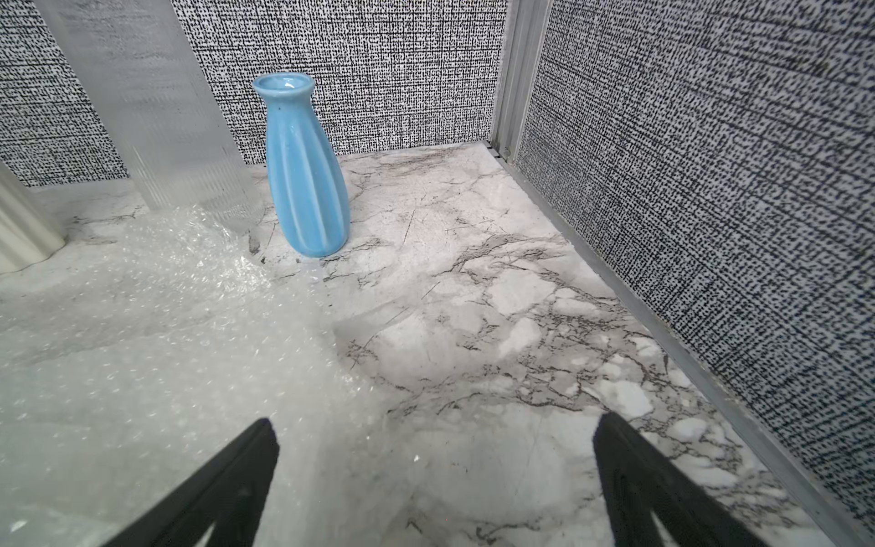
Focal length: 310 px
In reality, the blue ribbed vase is 5.0 cm wide.
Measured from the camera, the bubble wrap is 20.8 cm away.
